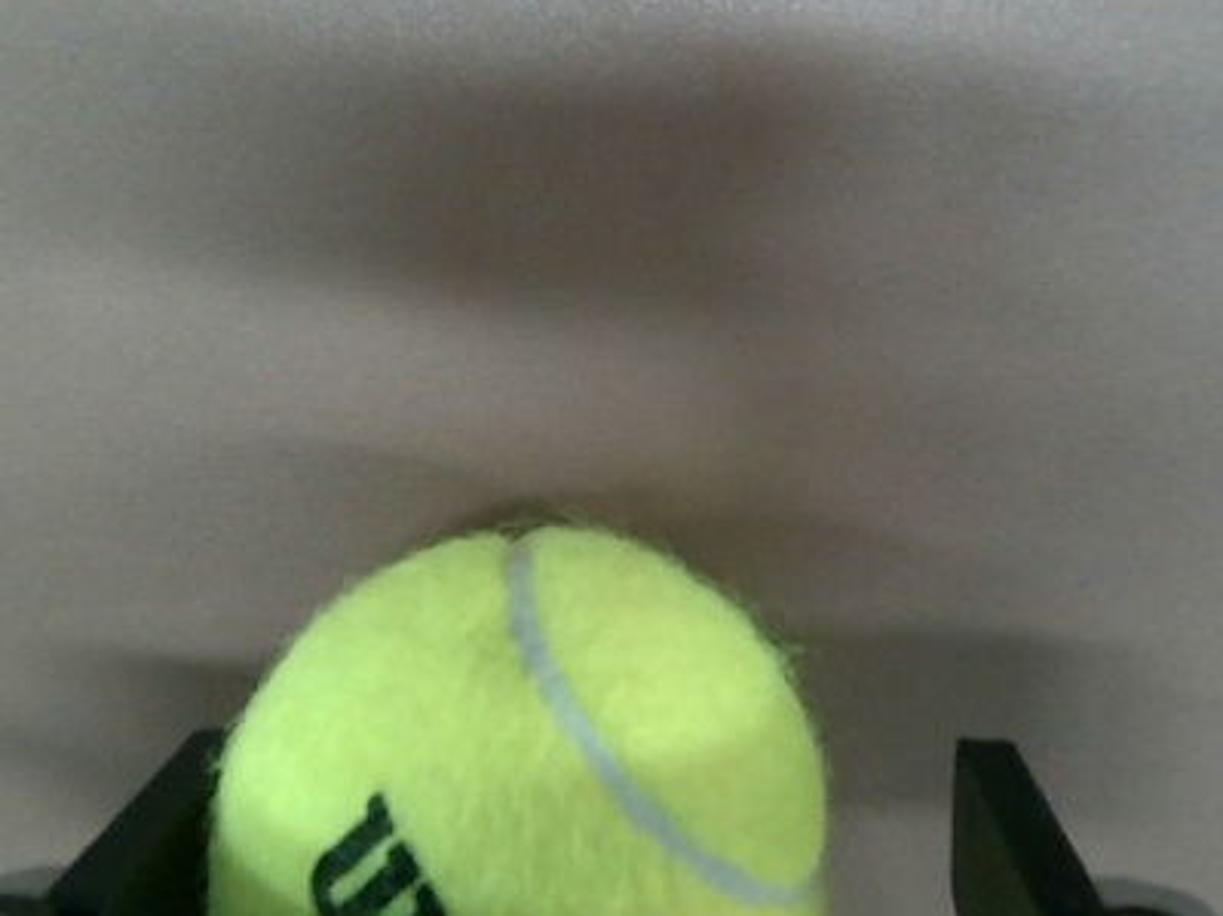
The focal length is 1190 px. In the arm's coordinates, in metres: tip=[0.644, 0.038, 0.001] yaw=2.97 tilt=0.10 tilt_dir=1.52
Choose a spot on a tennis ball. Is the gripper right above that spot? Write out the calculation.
Tennis ball: pixel (516, 810)
Where the gripper would land: (616, 767)
Gap right in the image: about -0.008 m
Gap up in the image: about 0.024 m (measured in the arm's xy plane; from this camera angle, the point appears below the landing spot)
Image right, in the arm's axes = (cos(yaw), sin(yaw)) = (cos(2.97), sin(2.97)) = (-0.985, 0.171)
Image up, in the arm's axes = (-sin(yaw), cos(yaw)) = (-0.171, -0.985)
Move = gap right * image right + gap up * image up = -0.008 * (-0.985, 0.171) + 0.024 * (-0.171, -0.985) = (0.004, -0.025) m
New position = tip + move = (0.644, 0.038) + (0.004, -0.025) = (0.648, 0.013) m
Length of the move = sqrt(0.004^2 + (-0.025)^2) = 0.025 m
Lined up (within 0.02 m)? 0.025 >= 0.02, so no
